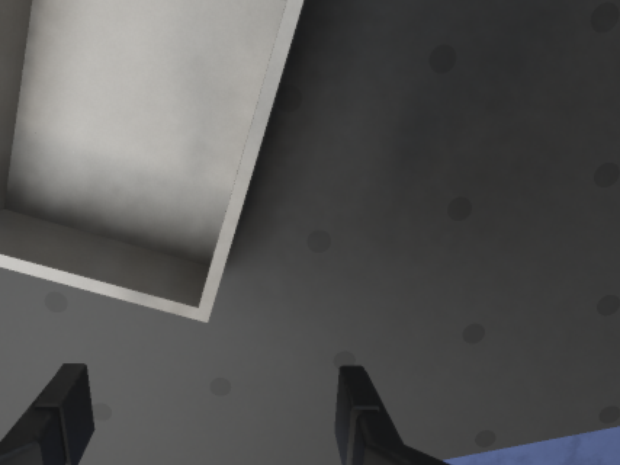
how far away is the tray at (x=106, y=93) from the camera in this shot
about 157 millimetres
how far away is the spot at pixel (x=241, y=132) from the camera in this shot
about 166 millimetres
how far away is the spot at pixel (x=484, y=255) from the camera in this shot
about 192 millimetres
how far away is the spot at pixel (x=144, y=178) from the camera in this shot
about 166 millimetres
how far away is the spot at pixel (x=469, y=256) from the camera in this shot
about 191 millimetres
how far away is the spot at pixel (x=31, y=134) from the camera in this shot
about 158 millimetres
